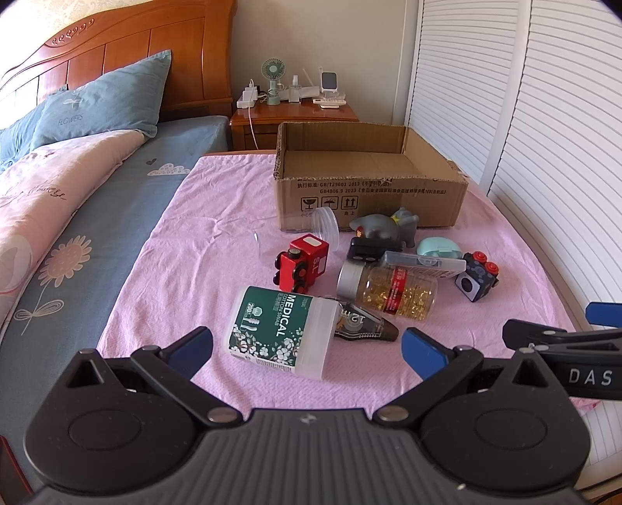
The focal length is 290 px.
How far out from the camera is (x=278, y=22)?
963mm

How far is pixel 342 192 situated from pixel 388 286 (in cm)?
13.3

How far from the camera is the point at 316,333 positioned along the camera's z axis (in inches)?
8.21

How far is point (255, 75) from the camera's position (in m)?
1.117

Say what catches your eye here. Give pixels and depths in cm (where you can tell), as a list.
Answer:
- clear flat case (423, 262)
- red toy train (303, 264): 26.3 cm
- correction tape (365, 322): 25.7 cm
- pink cloth (202, 248): 34.5 cm
- capsule bottle (388, 291): 25.0 cm
- wooden nightstand (295, 116)

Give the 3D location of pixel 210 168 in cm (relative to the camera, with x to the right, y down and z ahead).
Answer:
(-18.4, -17.3, 50.6)

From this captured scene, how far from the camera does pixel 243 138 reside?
97.5 cm

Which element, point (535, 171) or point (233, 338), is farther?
point (535, 171)

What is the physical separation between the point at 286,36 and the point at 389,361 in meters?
1.353

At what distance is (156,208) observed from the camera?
559 mm

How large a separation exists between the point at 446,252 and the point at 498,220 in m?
0.173

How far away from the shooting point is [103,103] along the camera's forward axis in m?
0.758

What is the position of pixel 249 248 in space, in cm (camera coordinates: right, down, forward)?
(-7.0, -1.4, 34.5)

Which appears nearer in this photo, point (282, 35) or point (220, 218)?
point (220, 218)

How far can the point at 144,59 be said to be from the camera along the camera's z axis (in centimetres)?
84.8

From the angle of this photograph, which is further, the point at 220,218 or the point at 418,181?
the point at 220,218

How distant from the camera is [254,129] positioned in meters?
0.956

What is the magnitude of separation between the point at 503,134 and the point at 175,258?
0.787 meters
